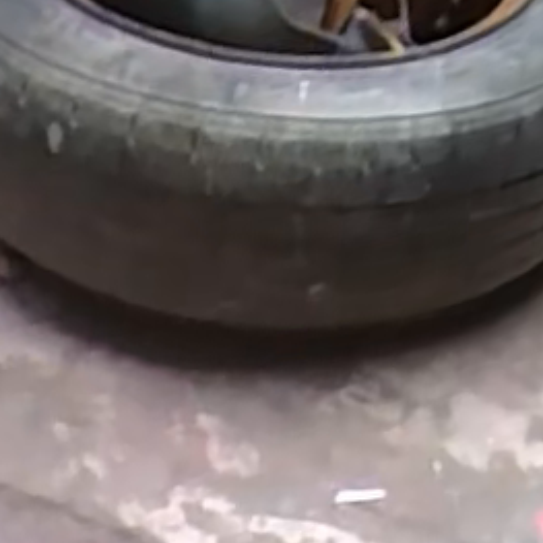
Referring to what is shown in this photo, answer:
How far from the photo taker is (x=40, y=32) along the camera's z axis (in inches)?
31.93

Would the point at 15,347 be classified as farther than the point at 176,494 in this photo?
Yes

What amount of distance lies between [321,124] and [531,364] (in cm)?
25.6

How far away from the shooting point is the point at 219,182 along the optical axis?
30.43 inches

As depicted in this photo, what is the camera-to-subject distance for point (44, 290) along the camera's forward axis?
887mm

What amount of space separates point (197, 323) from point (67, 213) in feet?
0.391

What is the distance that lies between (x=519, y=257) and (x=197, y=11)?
0.286 meters

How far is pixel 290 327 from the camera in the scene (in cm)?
87.2

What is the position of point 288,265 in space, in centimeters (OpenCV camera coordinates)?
(1.0, -0.4, 79.3)

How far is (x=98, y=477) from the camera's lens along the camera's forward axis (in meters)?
0.790

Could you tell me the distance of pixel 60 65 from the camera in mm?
779

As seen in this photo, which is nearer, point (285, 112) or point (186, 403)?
point (285, 112)

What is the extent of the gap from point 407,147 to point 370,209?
0.044m

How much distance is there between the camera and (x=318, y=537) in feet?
2.434

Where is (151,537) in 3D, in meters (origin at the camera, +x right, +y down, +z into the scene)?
(-0.073, 0.162, 0.746)

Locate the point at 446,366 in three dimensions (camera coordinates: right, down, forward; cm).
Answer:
(12.4, 6.8, 88.3)

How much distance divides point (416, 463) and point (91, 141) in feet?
0.970

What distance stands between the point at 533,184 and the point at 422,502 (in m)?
0.220

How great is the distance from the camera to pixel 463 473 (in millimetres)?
808

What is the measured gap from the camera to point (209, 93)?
75.7cm
